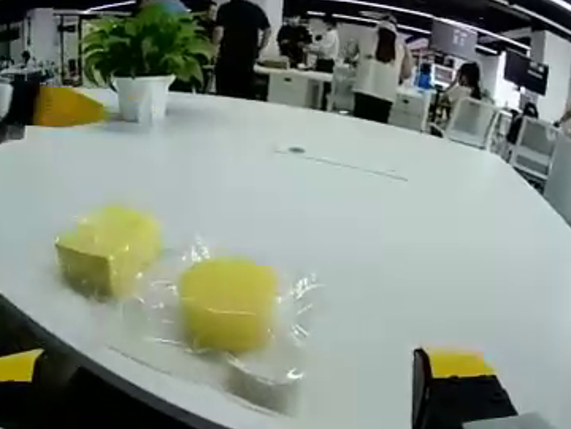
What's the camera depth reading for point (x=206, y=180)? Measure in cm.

52 centimetres

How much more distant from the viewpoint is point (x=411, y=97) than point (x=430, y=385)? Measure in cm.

288 centimetres

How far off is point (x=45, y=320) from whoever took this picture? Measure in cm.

22 centimetres

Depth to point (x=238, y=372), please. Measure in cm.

22 centimetres

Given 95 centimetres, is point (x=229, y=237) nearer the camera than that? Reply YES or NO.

YES

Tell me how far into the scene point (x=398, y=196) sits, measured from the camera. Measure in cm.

56 centimetres

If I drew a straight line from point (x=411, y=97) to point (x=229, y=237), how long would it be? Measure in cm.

311 centimetres

